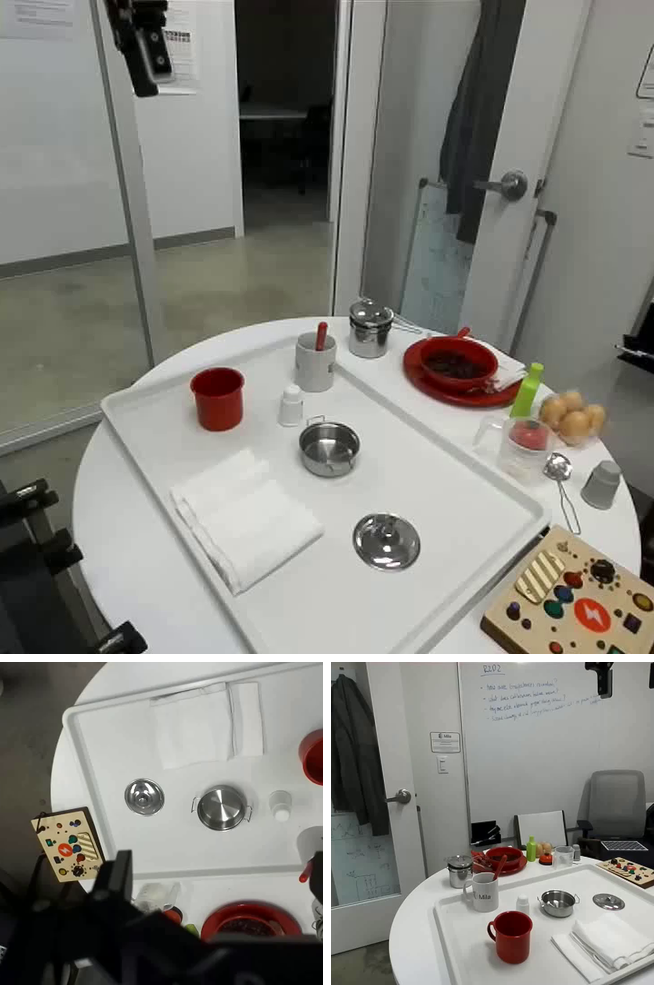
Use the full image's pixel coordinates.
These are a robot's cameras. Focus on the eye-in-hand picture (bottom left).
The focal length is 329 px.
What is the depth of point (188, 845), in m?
0.798
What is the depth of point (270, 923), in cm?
80.9
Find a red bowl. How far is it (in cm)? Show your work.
Pixel: (244, 917)
Edges: (205, 921), (293, 916)
Apparent span = √((293 − 205)² + (921 − 916)²) = 88 px
Physical span ≈ 22.3 cm
Depth = focal length × physical span / apparent span = 329 × 22.3 / 88 = 83.4 cm
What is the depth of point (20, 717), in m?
1.493
